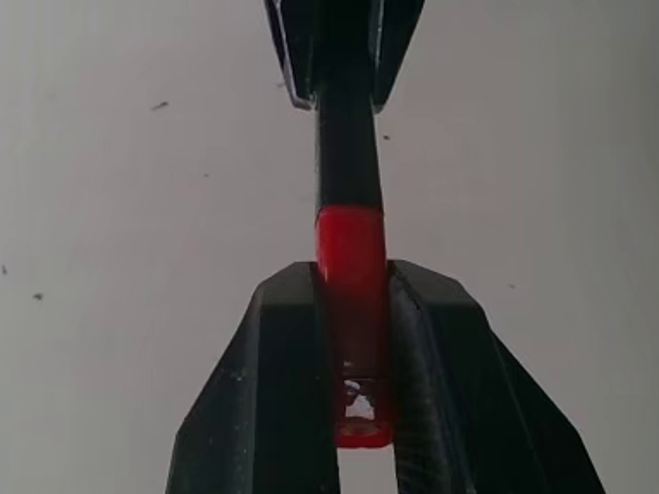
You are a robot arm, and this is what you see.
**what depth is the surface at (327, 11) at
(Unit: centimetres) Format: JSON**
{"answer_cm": 12.3}

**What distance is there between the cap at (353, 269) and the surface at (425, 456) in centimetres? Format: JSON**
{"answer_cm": 3.1}

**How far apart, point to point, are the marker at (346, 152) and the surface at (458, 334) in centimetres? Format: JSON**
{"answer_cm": 4.4}

